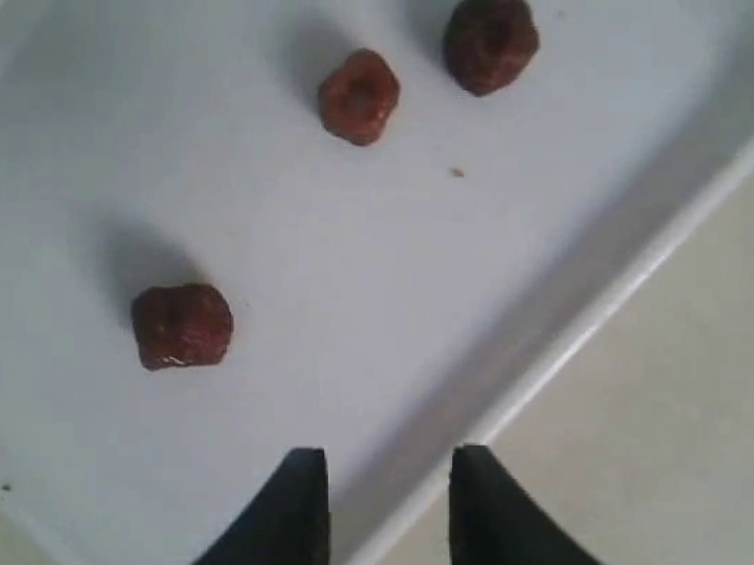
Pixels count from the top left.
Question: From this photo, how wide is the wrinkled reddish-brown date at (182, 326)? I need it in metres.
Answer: 0.027 m.

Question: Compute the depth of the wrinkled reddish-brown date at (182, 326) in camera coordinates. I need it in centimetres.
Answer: 18.8 cm.

